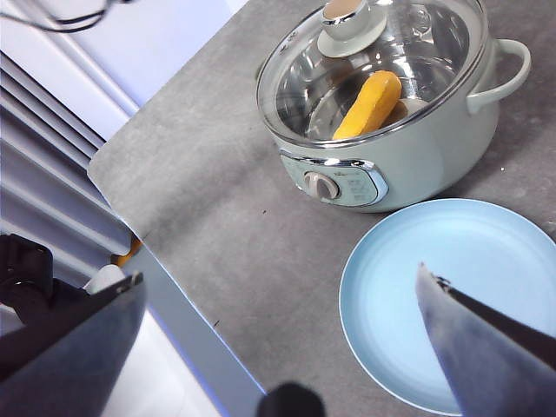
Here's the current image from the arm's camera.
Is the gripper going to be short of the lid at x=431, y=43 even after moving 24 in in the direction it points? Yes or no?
No
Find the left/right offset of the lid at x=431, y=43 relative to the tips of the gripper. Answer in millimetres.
172 mm to the right
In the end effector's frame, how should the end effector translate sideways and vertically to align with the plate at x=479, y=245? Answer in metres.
0.19 m to the right, 0.10 m down
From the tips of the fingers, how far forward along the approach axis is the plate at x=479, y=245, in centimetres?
Approximately 23 cm
